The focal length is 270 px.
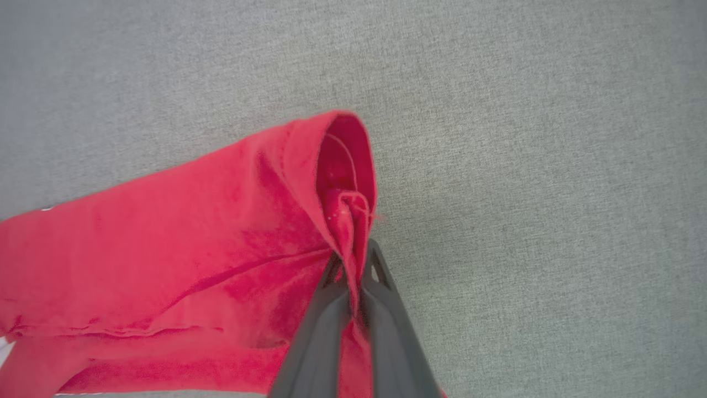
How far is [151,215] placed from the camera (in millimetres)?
166

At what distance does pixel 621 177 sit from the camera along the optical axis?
0.154 meters

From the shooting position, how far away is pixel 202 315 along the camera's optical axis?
0.154m

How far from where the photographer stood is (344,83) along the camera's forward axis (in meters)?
0.174

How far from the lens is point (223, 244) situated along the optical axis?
0.159 meters

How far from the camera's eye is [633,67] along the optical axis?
0.520 ft

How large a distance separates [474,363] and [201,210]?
0.594 feet

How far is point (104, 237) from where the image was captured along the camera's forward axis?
0.170 metres

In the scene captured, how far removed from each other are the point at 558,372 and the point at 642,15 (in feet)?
0.744

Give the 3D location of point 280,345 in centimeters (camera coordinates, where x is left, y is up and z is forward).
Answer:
(3.9, -8.1, 14.8)

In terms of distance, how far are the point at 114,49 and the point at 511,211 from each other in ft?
0.982

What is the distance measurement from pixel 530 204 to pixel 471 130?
0.055 metres

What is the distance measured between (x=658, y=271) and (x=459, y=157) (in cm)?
13.1

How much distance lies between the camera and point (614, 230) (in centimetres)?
15.2

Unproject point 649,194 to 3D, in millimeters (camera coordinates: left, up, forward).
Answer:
(-172, 1, 152)

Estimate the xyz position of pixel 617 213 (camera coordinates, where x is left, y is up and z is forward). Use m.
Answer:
(-0.153, -0.009, 0.153)

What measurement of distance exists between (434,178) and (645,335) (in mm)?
151

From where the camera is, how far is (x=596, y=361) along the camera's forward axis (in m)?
0.150
